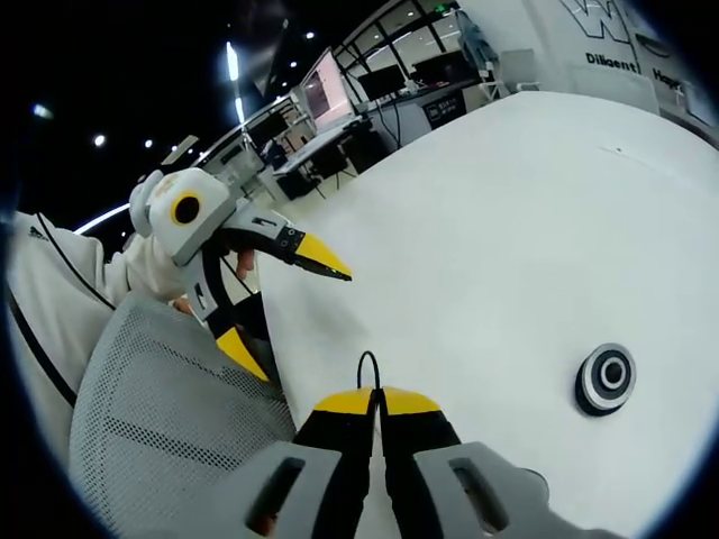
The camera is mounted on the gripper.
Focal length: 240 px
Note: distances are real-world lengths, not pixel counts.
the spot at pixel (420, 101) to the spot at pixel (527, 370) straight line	209.8cm
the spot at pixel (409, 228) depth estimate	28.8cm
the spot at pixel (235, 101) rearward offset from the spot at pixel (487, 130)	267.8cm
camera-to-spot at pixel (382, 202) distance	37.1cm
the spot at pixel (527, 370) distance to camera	12.2cm
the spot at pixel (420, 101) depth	155.4cm
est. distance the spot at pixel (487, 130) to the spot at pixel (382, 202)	32.0cm
